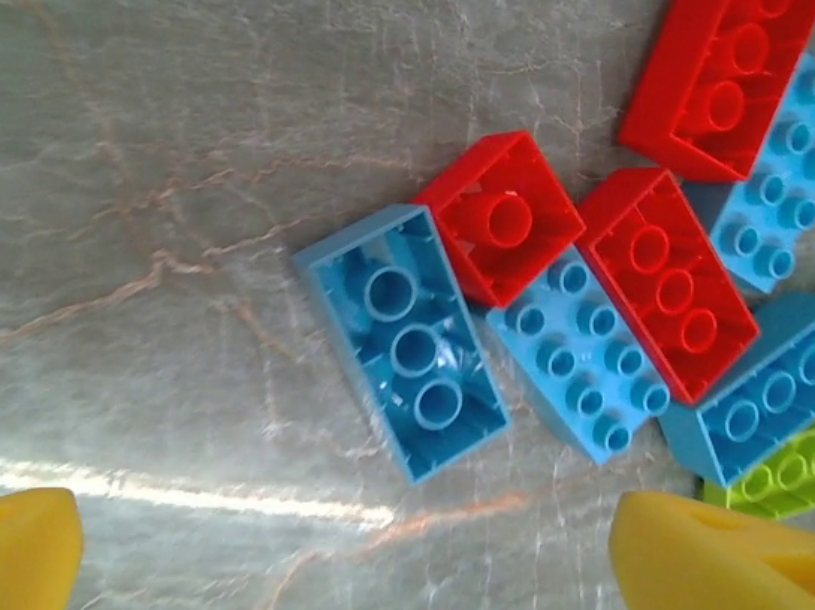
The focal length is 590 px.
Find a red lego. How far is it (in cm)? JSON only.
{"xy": [740, 21], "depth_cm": 15.7}
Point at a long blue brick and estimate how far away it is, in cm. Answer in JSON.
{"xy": [767, 396], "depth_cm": 18.8}
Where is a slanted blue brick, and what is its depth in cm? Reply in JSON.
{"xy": [594, 384], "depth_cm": 16.3}
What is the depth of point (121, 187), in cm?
13.9
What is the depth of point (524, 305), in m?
0.149
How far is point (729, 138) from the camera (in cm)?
16.5
